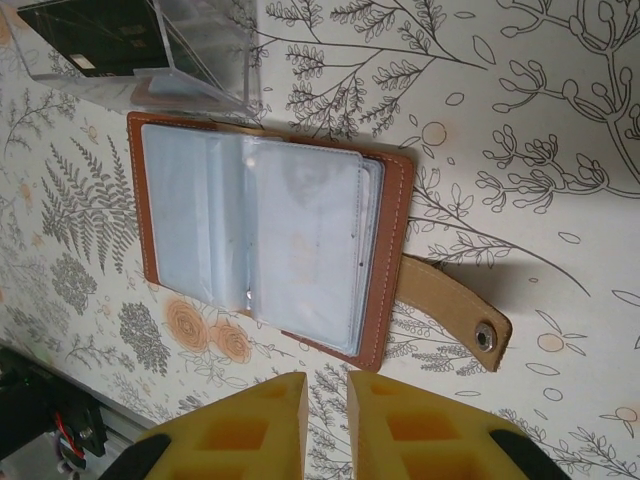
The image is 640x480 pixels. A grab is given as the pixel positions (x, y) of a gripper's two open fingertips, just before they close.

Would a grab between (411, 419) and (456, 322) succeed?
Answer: No

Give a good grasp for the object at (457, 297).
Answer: [[446, 351], [481, 255]]

